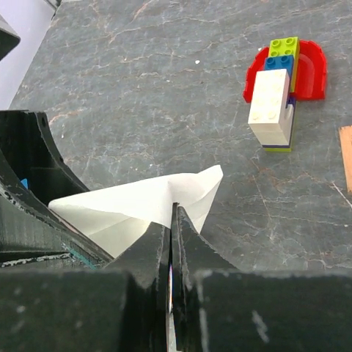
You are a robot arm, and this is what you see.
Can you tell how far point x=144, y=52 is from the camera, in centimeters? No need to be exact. 57 cm
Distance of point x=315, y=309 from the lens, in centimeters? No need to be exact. 3 cm
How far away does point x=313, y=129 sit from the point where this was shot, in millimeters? 376 mm
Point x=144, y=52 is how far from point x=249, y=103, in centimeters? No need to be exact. 24 cm
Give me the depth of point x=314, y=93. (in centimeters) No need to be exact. 37 cm
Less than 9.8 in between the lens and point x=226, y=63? no
